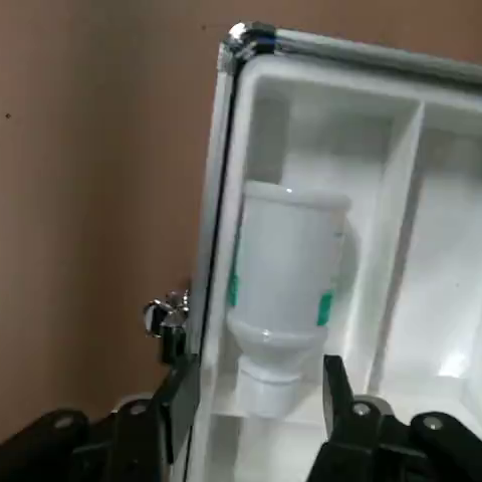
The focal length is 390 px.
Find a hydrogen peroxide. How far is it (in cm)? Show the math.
Location: (285, 271)
Endpoints: (228, 295), (329, 310)
Span in pixels = √((329 - 228)² + (310 - 295)²) = 102 px
Real span ≈ 4.2 cm
Depth = focal length × real span / span in pixels = 390 × 4.2 / 102 = 16.1 cm
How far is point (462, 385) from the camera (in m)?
0.21
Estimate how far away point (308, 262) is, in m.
0.15
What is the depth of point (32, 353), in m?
0.28
